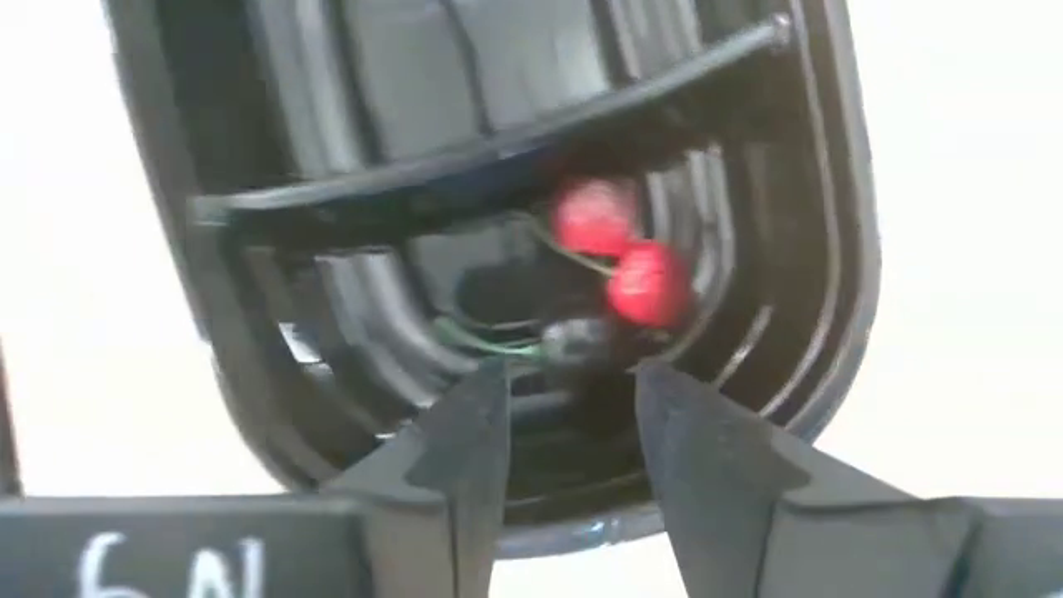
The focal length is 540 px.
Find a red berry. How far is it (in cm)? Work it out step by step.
Pixel: (648, 289)
Edge pixels: (632, 321), (670, 250)
Apparent size = sqrt((670 - 632)**2 + (321 - 250)**2) = 81 px
Real size ~ 2.1 cm
Distance from the camera = focal length * real size / apparent size = 540 * 2.1 / 81 = 14.0 cm
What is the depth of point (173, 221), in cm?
12.3
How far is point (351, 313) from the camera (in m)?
0.149
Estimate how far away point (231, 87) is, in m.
0.146
